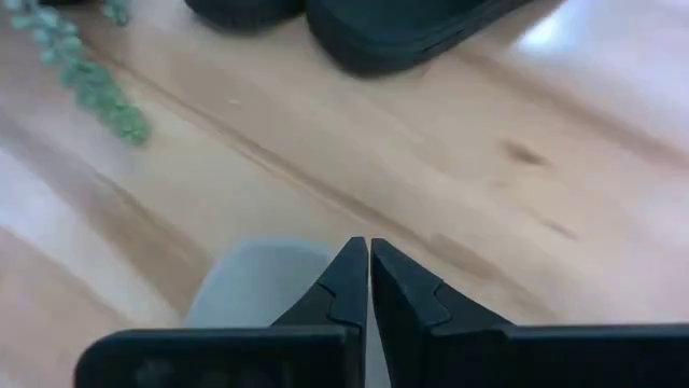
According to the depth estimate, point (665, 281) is 16.1 centimetres from the camera.
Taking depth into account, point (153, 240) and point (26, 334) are 6.4 centimetres apart.
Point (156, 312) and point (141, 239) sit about 3.6 centimetres from each other.
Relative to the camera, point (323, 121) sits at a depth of 18.9 centimetres.
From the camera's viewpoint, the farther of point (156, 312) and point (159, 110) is point (159, 110).
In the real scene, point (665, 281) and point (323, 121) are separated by 18.2 centimetres, point to point.
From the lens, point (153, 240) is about 16.7 centimetres away.
